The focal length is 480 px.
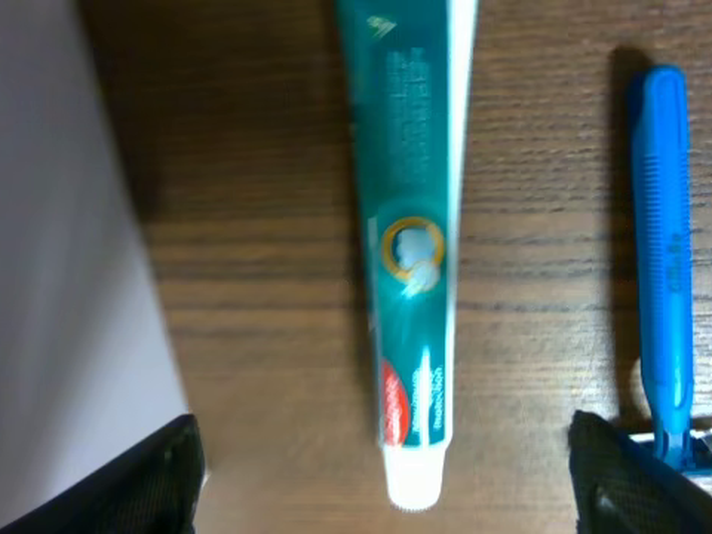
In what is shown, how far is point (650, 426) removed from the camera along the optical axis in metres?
0.143

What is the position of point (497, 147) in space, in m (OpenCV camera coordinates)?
(0.037, -0.031, 0.124)

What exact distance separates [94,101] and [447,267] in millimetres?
105

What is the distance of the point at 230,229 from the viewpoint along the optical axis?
141 mm

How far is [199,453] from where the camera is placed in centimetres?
9.8

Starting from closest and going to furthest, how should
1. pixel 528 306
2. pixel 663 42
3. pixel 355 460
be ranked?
pixel 663 42 < pixel 528 306 < pixel 355 460

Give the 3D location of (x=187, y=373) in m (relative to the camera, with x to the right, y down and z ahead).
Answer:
(-0.054, 0.034, 0.158)

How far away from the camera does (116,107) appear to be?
0.135 m

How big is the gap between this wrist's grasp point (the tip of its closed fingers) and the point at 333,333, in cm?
5.5

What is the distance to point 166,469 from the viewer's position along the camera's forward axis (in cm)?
8.1

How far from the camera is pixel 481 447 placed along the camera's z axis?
0.502 feet

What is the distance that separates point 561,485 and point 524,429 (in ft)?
0.082

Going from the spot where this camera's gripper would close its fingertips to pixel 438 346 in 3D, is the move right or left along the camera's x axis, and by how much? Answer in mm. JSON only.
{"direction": "right", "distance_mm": 18}

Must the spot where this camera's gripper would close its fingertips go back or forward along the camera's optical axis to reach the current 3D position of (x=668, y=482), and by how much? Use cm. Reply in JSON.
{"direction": "back", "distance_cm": 3.0}

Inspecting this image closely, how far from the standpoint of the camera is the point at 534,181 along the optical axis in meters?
0.126

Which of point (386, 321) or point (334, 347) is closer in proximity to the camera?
point (386, 321)

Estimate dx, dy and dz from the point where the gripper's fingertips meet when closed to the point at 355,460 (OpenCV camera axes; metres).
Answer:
(-0.004, 0.030, 0.066)

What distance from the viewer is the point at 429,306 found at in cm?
12.3

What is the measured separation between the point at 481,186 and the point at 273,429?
10.3 centimetres

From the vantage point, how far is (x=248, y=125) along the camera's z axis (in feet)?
0.431

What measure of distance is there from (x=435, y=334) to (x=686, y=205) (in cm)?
6.8

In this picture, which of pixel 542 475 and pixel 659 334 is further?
pixel 542 475

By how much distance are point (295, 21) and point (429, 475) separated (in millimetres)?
129

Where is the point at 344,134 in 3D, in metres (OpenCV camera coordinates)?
(-0.003, -0.035, 0.128)

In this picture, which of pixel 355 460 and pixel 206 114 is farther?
pixel 355 460

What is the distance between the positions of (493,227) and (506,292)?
2.0cm

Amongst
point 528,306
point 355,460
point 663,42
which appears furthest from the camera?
point 355,460
